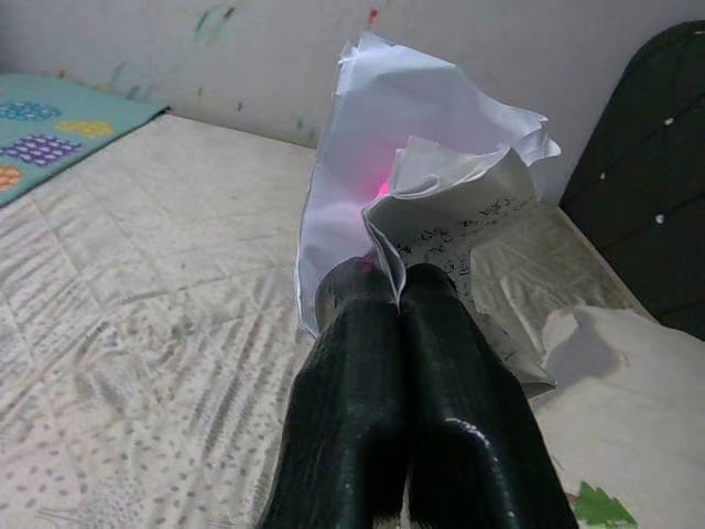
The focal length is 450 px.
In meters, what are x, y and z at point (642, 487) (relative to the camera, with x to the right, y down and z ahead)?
(0.239, 0.186, 0.369)

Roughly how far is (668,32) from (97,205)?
1.30 m

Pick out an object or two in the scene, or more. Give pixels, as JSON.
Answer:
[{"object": "crumpled white paper", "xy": [419, 175]}]

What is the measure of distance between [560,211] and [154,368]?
114.2cm

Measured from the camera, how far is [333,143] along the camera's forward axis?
111 mm

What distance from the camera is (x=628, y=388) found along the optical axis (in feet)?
1.55

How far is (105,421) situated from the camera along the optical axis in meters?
0.47

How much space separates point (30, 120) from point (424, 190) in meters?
1.21

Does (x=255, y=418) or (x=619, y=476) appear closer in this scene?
(x=619, y=476)

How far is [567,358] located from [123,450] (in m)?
0.52

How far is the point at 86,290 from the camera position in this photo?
0.62 metres

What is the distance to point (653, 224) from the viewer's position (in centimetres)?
94.2

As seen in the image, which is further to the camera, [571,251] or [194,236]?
[571,251]

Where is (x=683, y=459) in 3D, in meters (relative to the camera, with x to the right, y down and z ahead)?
(0.290, 0.173, 0.394)

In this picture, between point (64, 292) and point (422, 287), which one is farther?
point (64, 292)

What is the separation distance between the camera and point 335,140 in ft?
0.36

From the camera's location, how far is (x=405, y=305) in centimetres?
7.8

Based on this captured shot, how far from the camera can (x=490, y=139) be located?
111 millimetres
